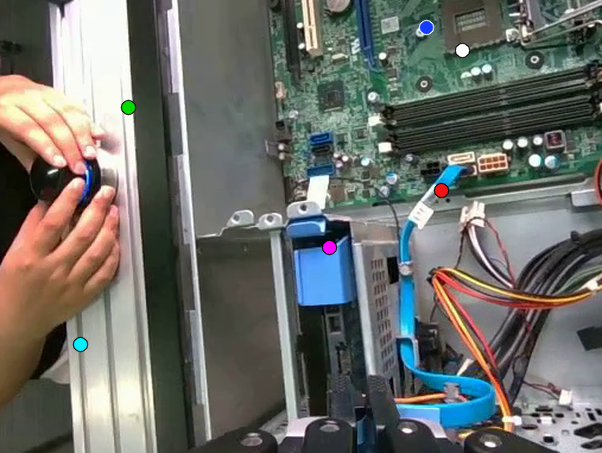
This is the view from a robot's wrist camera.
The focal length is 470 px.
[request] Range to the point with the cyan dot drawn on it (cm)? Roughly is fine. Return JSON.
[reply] {"value_cm": 50}
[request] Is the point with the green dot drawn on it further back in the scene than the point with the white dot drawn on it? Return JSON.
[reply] {"value": true}
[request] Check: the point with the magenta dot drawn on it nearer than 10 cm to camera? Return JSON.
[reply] {"value": false}
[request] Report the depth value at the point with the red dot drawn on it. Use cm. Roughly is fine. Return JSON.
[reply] {"value_cm": 28}
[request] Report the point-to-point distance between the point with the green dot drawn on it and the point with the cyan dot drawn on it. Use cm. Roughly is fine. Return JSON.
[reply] {"value_cm": 25}
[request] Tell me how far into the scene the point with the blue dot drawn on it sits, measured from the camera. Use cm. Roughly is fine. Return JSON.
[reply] {"value_cm": 34}
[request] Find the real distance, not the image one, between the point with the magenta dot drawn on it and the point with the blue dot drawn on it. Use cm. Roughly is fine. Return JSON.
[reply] {"value_cm": 21}
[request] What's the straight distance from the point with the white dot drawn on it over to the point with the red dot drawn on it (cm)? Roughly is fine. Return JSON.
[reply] {"value_cm": 12}
